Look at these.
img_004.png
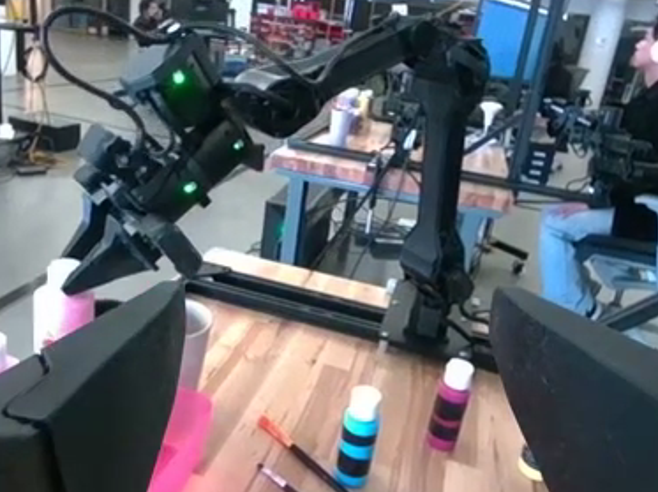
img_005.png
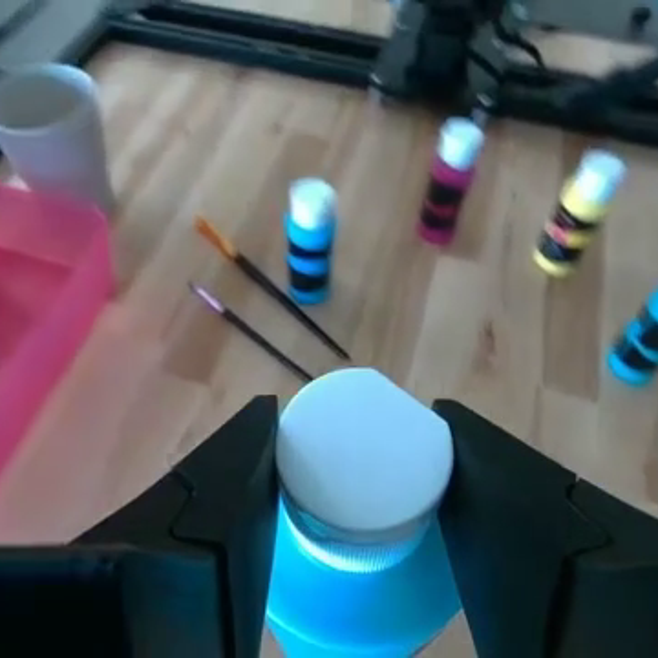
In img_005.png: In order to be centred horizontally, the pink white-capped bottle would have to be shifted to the left.
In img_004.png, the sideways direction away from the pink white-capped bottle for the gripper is right.
